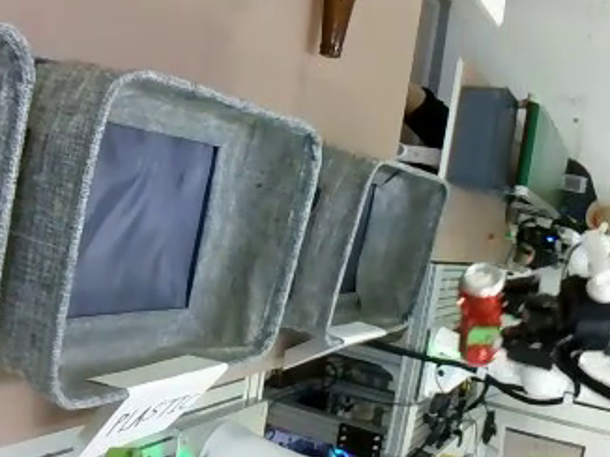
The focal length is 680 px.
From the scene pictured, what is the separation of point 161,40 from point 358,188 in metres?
0.279

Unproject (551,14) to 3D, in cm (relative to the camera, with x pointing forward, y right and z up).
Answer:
(369.3, 143.5, 128.0)

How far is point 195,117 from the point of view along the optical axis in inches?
22.19

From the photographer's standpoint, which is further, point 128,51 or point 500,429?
point 500,429

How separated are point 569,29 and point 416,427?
8.763ft

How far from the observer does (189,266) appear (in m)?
0.640

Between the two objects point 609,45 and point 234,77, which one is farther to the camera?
point 609,45

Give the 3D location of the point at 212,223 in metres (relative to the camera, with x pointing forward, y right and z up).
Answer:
(0.644, -0.088, 0.005)

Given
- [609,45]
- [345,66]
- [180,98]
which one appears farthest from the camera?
[609,45]

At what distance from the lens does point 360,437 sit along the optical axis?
2.270 metres

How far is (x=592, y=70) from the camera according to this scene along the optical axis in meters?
3.621

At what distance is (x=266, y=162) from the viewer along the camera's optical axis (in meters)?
0.647

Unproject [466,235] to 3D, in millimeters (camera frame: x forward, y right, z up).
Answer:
(2283, 553, -17)

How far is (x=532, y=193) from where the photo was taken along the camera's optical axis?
2.153m

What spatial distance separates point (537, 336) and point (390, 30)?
0.488 metres

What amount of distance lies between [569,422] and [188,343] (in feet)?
10.342

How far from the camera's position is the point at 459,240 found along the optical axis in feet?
7.230

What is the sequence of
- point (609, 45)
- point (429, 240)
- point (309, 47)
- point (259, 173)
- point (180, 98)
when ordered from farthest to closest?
point (609, 45), point (429, 240), point (309, 47), point (259, 173), point (180, 98)

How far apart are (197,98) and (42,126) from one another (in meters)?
0.116

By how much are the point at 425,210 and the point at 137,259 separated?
0.540 metres

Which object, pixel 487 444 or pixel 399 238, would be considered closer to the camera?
pixel 399 238

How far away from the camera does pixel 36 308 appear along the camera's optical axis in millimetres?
396

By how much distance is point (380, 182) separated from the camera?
98.1cm
